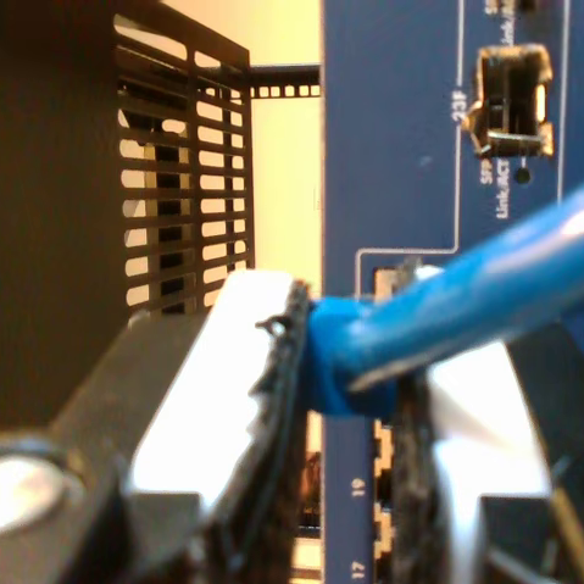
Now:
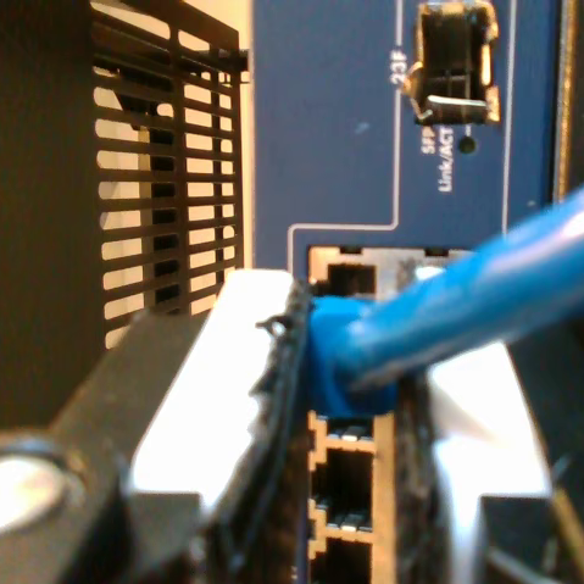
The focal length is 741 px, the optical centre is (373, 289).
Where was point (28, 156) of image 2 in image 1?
[58, 177]
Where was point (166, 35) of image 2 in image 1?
[182, 56]
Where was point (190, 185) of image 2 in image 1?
[204, 202]
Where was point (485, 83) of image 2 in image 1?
[540, 120]
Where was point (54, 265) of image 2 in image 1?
[81, 282]
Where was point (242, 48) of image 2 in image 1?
[253, 65]
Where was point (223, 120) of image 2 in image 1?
[235, 137]
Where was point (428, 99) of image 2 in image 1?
[487, 134]
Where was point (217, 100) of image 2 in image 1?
[228, 117]
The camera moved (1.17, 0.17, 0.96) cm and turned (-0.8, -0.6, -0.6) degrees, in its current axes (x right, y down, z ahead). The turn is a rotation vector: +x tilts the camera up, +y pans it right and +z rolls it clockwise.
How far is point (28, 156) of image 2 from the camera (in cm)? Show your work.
Match in image 1: (58, 177)
Lens distortion: small
Without the rotation = (58, 177) rotated by (0.8, 0.6, 0.6) degrees = (68, 164)
Disparity in x = 68 - 28 = 40 px
Pixels from centre = 68 - 373 = -305 px
Depth = (focal length * move right - pixels from centre * move ahead) / disparity = (741 * 1.17 - (-305) * 0.96) / 40 = (866.97 - (-292.8)) / 40 = 1159.77 / 40 = 29.0 cm
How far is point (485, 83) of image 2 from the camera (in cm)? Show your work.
Match in image 1: (540, 120)
Lens distortion: small
Without the rotation = (540, 120) rotated by (0.8, 0.6, 0.6) degrees = (551, 110)
Disparity in x = 551 - 485 = 66 px
Pixels from centre = 551 - 373 = 178 px
Depth = (focal length * move right - pixels from centre * move ahead) / disparity = (741 * 1.17 - 178 * 0.96) / 66 = (866.97 - 170.88) / 66 = 696.09 / 66 = 10.5 cm
